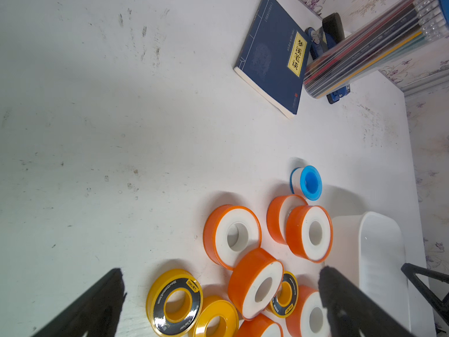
Q: For someone facing the camera, would it be right to tell them the dark blue notebook is on their left compared to the yellow roll seen at (171, 324)?
A: yes
Q: Would the orange-rimmed roll seen at (237, 242) have a smaller row number than the dark blue notebook in an image array where row 0 is the top?
A: no
Q: To line up the gripper with the yellow roll seen at (171, 324), which way, left or right, should the yellow roll seen at (171, 324) be moved in the camera's view?
A: right
Q: With equal real widths, which would appear wider in the image: the yellow roll seen at (171, 324) or the dark blue notebook?
A: the yellow roll
Q: Would a student be correct in claiming the camera is closer to the dark blue notebook than to the yellow roll seen at (171, 324)?
A: no
